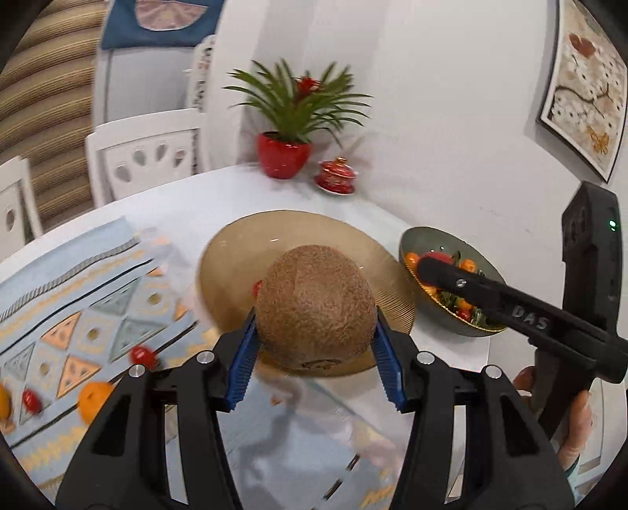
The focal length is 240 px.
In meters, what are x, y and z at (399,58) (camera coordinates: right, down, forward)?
(0.219, -0.496, 0.447)

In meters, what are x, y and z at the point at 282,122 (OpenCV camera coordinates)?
(-0.080, -0.326, 0.547)

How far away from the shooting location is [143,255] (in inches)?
11.55

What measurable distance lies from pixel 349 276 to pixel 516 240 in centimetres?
62.4

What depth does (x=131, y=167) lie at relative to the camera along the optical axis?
0.464 metres

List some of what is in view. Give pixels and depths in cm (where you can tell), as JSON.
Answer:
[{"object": "red potted plant", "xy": [285, 159], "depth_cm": 59.2}, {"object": "patterned mat", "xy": [79, 314]}, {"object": "red lidded cup", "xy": [336, 178], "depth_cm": 59.4}, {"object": "amber glass bowl", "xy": [240, 251]}, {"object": "brown kiwi", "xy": [314, 302], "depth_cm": 8.4}]

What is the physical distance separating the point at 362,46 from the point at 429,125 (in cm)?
29.6

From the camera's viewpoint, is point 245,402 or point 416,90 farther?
point 416,90

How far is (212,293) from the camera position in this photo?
0.252 m

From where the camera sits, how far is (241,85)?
535mm

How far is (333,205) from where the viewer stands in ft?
1.978

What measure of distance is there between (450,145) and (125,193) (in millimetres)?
822

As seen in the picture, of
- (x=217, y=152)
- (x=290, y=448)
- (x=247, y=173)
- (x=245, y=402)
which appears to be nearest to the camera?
(x=290, y=448)

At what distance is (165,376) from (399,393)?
0.078 m

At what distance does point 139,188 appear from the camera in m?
0.500

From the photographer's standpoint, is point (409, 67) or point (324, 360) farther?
point (409, 67)

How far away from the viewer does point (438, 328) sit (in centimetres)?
35.3

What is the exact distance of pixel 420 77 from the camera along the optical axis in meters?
0.446
